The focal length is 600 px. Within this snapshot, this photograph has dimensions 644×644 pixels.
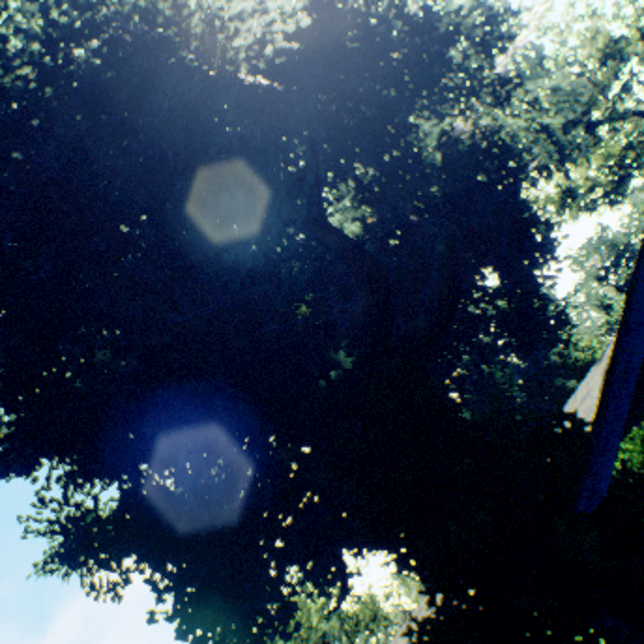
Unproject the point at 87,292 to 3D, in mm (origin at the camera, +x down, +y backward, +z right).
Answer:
(-897, -17172, -7137)

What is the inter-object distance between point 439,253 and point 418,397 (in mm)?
5939

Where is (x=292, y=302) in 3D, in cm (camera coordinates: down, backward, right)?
(-65, -1944, -105)

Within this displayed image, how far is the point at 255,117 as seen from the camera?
1807cm

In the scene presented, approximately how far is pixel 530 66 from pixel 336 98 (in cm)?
1188

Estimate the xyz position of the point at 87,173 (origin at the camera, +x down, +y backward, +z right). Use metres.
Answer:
(-3.59, -13.60, -5.66)

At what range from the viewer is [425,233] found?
22.5 m

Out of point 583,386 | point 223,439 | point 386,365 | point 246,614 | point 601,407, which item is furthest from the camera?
point 583,386

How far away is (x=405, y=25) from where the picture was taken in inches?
755

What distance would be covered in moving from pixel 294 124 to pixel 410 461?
11.0m

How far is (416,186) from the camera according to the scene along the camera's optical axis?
67.7 ft

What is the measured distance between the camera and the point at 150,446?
23.4m

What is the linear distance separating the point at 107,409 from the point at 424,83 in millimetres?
13820

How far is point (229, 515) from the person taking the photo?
19346 mm

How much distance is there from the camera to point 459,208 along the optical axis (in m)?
25.8

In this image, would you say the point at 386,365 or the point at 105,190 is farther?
the point at 386,365

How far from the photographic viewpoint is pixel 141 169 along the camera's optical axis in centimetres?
1506

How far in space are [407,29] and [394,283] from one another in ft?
28.4

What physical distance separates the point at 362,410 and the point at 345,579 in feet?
22.6

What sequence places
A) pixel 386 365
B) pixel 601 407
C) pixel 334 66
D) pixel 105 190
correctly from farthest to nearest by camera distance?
pixel 386 365
pixel 334 66
pixel 105 190
pixel 601 407

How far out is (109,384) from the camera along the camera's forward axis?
19.4 metres

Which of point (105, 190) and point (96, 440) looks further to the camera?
point (96, 440)

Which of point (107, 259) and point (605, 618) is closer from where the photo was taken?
point (107, 259)
